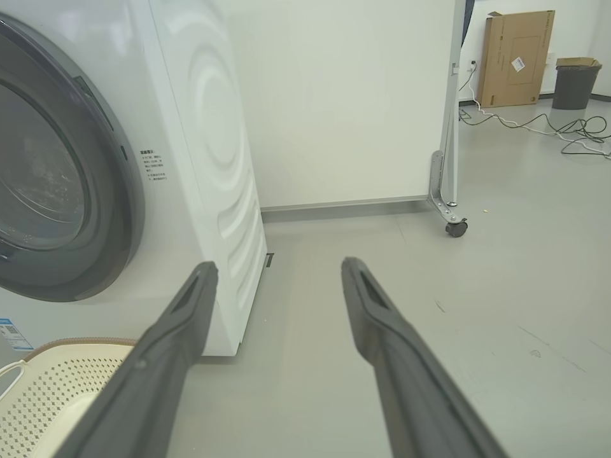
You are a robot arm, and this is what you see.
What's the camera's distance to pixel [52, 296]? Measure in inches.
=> Depth: 21.0 inches.
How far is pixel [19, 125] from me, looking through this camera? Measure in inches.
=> Roughly 17.3 inches from the viewpoint.
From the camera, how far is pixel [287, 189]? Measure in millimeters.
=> Its depth is about 1157 millimeters.
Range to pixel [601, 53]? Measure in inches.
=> Estimated at 103.2 inches.
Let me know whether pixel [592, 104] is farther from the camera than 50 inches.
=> Yes.
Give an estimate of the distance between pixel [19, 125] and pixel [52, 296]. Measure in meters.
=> Close to 0.301 meters.
